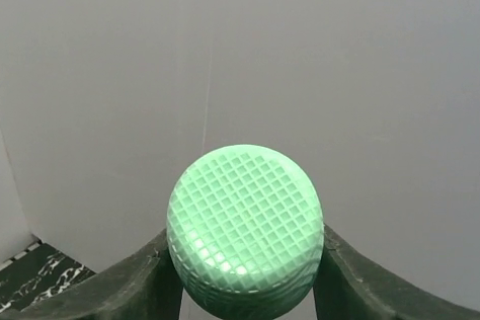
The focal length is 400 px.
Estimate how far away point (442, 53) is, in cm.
31.9
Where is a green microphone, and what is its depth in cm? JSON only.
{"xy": [245, 222], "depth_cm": 11.1}
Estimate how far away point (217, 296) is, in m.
0.106
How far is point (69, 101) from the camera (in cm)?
57.0
